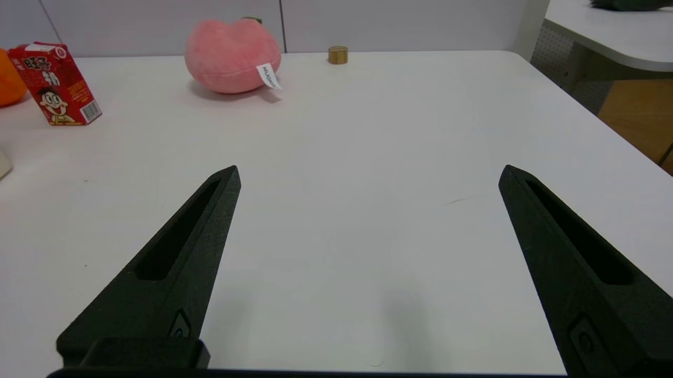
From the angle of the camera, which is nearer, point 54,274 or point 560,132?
point 54,274

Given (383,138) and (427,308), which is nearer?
(427,308)

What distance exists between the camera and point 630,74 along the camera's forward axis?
75.5cm

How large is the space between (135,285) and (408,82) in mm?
469

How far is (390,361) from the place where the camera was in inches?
7.10

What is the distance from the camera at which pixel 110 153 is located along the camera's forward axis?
0.356 meters

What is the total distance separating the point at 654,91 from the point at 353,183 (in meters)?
2.646

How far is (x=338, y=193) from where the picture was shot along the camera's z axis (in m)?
0.293

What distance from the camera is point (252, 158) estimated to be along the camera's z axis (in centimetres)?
33.9

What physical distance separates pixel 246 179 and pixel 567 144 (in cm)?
32.1

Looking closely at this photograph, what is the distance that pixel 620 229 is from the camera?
0.824 feet

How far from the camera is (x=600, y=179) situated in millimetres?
298

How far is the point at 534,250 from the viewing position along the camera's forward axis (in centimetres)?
9.6

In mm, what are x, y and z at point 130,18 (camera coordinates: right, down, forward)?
(-357, -296, 577)

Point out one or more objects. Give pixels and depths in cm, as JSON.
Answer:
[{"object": "tiny tan-brown cylinder", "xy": [338, 55], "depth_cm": 54.0}, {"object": "pink plush peach", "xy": [234, 55], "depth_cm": 40.8}, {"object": "red carton", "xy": [53, 83], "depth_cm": 37.3}]

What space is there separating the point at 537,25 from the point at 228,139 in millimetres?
533

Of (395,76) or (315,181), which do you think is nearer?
(315,181)

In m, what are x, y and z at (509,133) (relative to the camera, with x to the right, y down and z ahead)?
(0.183, -0.063, 0.365)
